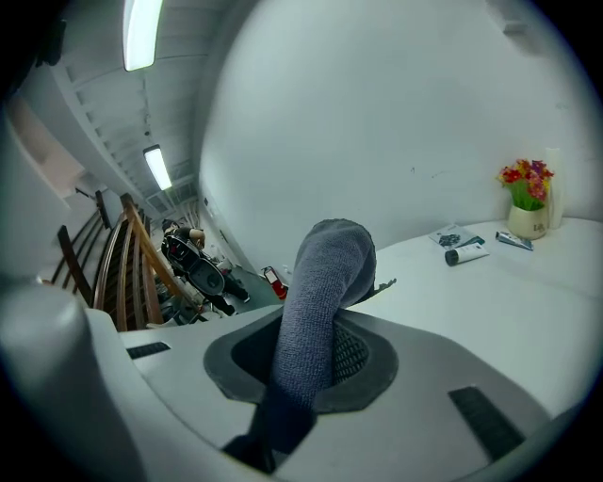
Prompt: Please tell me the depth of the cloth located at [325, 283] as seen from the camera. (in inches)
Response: Along the camera's viewing axis, the cloth located at [325, 283] is 3.3 inches out.

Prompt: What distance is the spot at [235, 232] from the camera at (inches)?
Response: From the viewpoint of this photo, the spot at [235, 232] is 80.0 inches away.

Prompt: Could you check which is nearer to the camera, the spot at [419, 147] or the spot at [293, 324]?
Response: The nearer to the camera, of the spot at [419, 147] and the spot at [293, 324], is the spot at [293, 324].

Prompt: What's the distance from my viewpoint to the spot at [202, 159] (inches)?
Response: The range from the camera to the spot at [202, 159] is 64.2 inches.

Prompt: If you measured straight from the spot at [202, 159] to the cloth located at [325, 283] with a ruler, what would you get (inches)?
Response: From the spot at [202, 159] to the cloth located at [325, 283] it is 96.1 inches.

